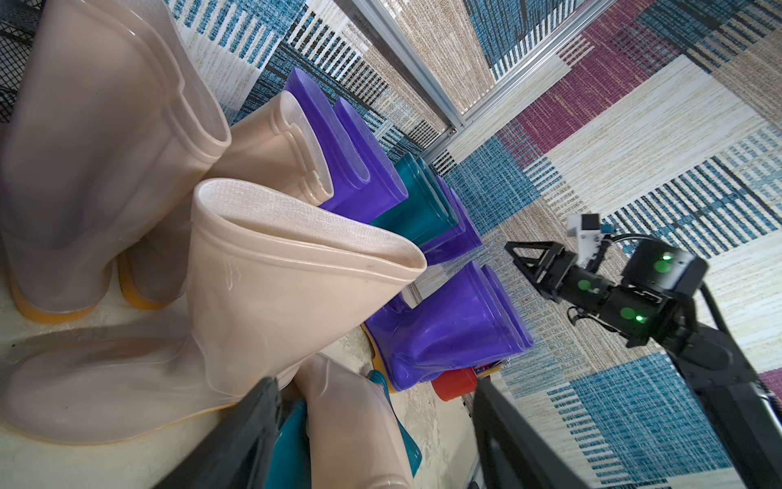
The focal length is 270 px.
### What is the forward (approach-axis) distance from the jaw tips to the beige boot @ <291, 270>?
75 mm.

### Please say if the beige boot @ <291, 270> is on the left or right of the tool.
Left.

